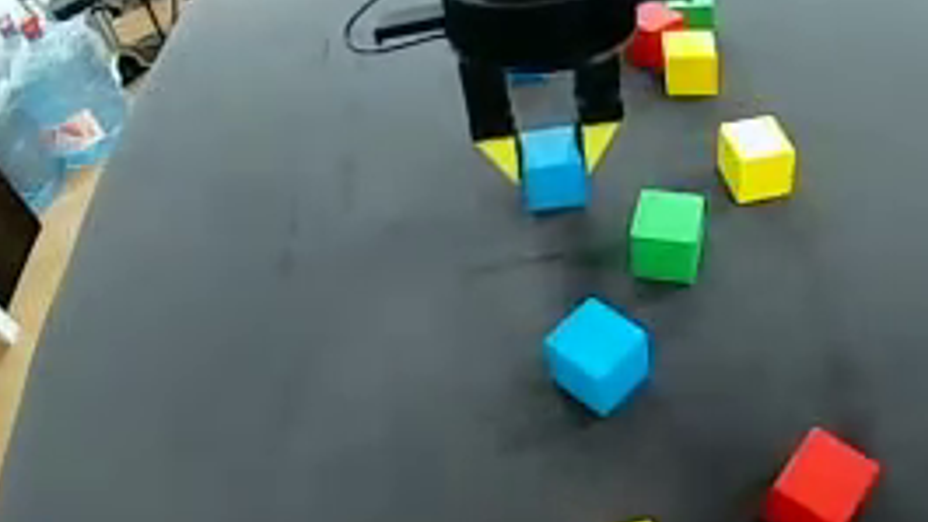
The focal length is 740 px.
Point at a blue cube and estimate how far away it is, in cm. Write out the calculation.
Location: (597, 348)
Opposite edges: (564, 321), (631, 388)
Apparent span = √((631 - 564)² + (388 - 321)²) = 95 px
Actual span ≈ 3.8 cm
Depth = focal length × actual span / apparent span = 740 × 3.8 / 95 = 29.6 cm
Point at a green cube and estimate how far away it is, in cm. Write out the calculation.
Location: (667, 222)
Opposite edges: (667, 190), (667, 282)
Apparent span = 282 - 190 = 92 px
Actual span ≈ 4.2 cm
Depth = focal length × actual span / apparent span = 740 × 4.2 / 92 = 33.8 cm
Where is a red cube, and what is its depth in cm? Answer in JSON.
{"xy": [831, 478], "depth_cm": 24.8}
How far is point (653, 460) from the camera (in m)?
0.30
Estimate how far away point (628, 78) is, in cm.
43.6
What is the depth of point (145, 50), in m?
2.14
